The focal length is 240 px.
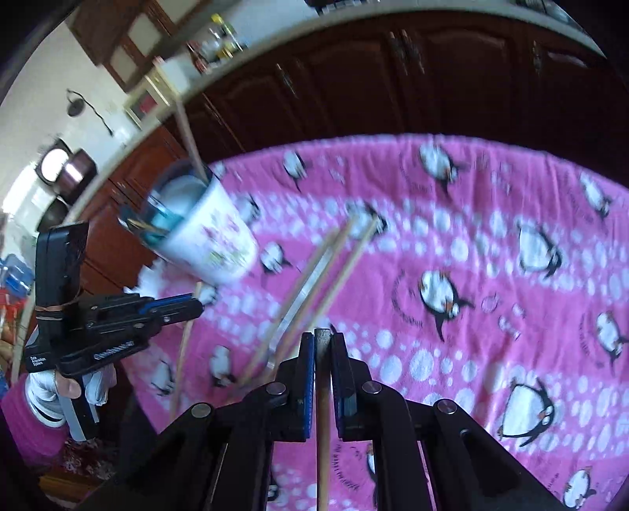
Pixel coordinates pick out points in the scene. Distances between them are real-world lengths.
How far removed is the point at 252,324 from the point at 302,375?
17.9 centimetres

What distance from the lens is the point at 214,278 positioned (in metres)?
0.286

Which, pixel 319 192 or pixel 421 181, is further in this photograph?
pixel 319 192

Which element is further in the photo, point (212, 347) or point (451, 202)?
point (212, 347)

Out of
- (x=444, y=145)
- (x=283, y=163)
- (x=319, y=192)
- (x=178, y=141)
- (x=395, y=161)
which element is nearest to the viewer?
(x=444, y=145)

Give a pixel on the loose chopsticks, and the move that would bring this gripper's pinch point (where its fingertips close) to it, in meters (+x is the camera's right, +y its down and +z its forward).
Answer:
[325, 273], offset (0.007, -0.043, 0.115)

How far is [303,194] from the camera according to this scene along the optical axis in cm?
31.1

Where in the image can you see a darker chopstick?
(323, 413)

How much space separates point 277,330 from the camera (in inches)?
9.20

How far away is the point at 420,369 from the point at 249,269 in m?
0.229

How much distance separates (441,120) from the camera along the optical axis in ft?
1.965

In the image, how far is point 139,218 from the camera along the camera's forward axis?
0.776 feet

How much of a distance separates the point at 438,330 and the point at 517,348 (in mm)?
72

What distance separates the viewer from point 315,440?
0.540 ft

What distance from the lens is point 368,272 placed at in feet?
0.749

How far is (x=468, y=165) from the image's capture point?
7.49 inches

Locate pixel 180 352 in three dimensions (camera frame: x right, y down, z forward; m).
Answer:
(-0.179, 0.095, 0.272)

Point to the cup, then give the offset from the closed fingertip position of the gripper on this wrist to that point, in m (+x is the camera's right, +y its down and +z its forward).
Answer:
(205,232), offset (-0.118, -0.086, 0.102)

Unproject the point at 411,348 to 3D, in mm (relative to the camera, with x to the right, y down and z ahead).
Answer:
(74, 54, 176)

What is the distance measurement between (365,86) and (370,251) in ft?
2.302
